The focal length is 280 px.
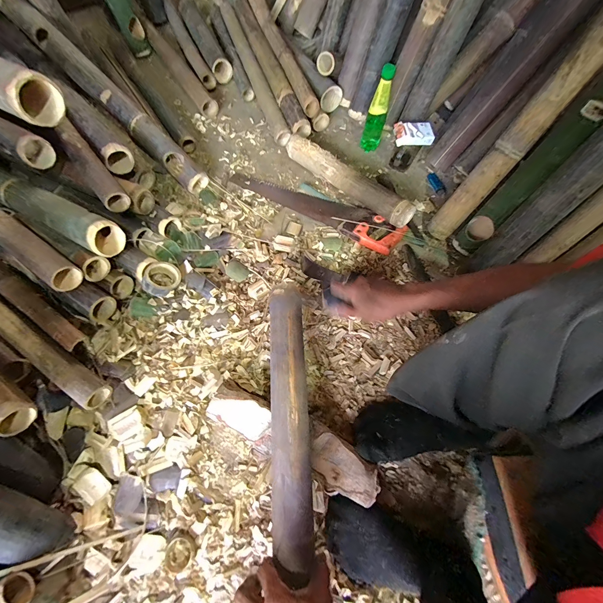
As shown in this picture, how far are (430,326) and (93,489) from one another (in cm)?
73.0

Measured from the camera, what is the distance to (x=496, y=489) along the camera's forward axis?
0.446 metres

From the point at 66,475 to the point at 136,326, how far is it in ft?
0.942

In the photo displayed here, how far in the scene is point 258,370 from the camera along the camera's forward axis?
583mm

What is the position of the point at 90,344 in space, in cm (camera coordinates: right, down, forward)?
(-44.7, 9.1, 58.3)

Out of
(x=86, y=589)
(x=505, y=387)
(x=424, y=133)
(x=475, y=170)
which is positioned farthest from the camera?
(x=424, y=133)

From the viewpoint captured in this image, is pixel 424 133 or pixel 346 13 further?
pixel 346 13

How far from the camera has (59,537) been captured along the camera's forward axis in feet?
1.431

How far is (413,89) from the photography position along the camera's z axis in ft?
2.448

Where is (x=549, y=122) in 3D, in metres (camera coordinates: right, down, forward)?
(0.453, -0.327, 0.504)

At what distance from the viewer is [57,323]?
0.503 meters

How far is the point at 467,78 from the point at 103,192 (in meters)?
0.970

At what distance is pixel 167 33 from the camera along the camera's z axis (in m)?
1.045

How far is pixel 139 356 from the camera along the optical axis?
1.922 ft

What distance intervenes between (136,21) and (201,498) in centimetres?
143.3

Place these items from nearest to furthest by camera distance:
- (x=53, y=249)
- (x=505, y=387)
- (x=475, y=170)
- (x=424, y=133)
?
(x=505, y=387) → (x=53, y=249) → (x=475, y=170) → (x=424, y=133)

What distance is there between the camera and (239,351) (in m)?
0.607

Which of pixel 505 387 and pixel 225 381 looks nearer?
pixel 505 387

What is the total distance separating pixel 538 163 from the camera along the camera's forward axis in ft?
1.758

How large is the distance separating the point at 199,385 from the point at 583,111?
0.846 m

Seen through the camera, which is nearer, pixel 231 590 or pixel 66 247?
pixel 231 590

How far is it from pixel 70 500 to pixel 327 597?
46.0cm

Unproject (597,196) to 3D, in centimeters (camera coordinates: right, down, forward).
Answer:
(48.3, -17.1, 45.0)
